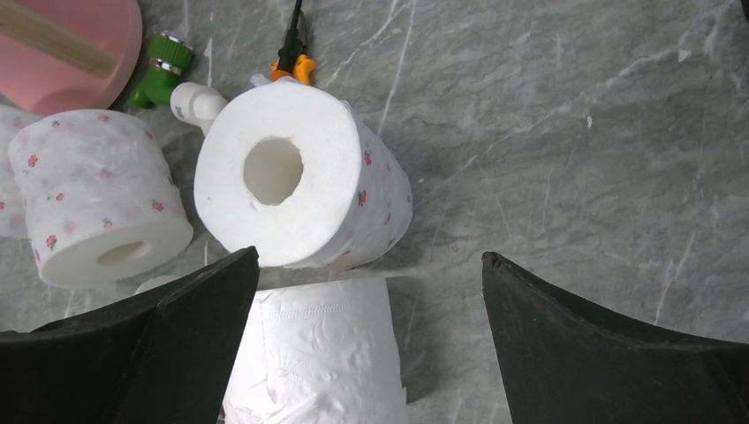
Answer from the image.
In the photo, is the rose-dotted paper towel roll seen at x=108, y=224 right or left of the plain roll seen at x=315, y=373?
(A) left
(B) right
A
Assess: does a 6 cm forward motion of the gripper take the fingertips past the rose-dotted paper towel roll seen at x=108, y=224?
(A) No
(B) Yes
A
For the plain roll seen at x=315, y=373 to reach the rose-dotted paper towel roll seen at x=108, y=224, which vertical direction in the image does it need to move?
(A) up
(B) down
A
